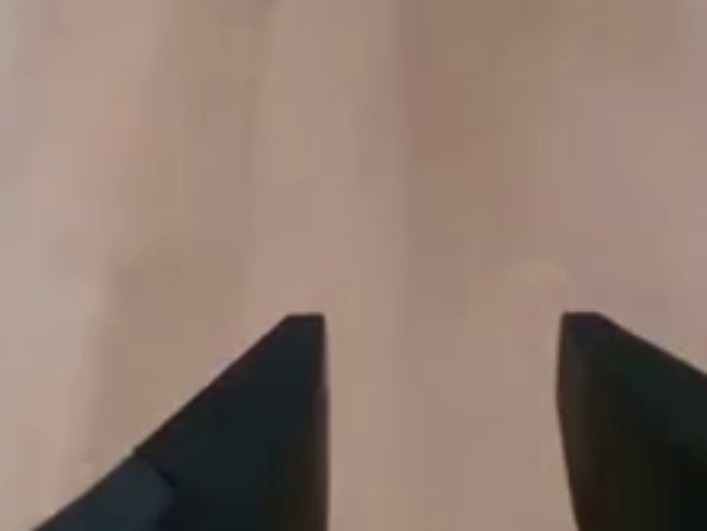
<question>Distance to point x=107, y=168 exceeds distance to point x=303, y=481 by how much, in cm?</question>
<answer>27.2 cm</answer>
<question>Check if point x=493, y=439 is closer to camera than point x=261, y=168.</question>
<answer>yes</answer>
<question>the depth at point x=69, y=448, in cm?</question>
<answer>29.4 cm</answer>
